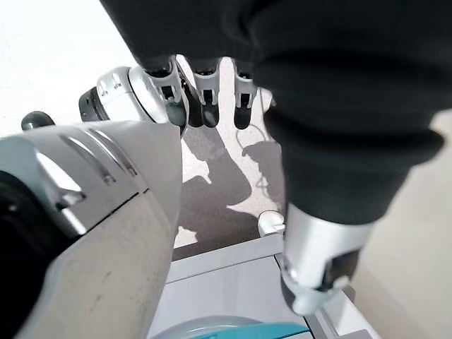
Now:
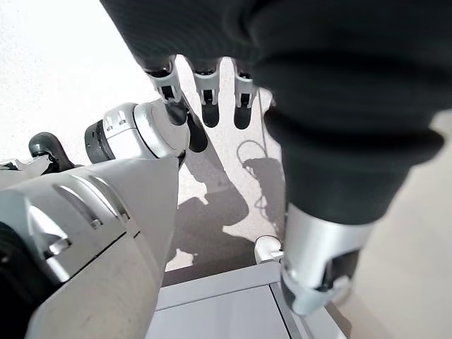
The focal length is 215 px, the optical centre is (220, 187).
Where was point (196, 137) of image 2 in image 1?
[195, 112]
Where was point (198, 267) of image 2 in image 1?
[203, 243]
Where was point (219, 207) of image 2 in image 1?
[221, 185]
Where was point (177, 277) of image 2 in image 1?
[183, 253]
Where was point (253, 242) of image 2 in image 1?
[256, 217]
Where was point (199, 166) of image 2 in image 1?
[199, 142]
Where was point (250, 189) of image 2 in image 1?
[252, 164]
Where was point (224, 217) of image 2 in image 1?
[226, 194]
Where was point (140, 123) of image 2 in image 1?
[136, 88]
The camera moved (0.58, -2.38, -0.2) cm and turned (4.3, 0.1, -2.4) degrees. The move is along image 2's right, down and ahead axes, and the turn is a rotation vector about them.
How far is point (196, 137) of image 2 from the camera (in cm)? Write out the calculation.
In image 1: (195, 112)
Lens distortion: small
Corrected for the turn = (195, 112) rotated by (-4.3, -0.1, 2.4) degrees = (198, 129)
Parallax in y = 129 - 137 = -8 px, too small to triangulate
Depth ≈ 61.7 cm
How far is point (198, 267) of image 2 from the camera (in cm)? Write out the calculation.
In image 1: (203, 243)
Lens distortion: small
Corrected for the turn = (203, 243) rotated by (-4.3, -0.1, 2.4) degrees = (200, 260)
Parallax in y = 260 - 267 = -7 px, too small to triangulate
Depth ≈ 76.6 cm
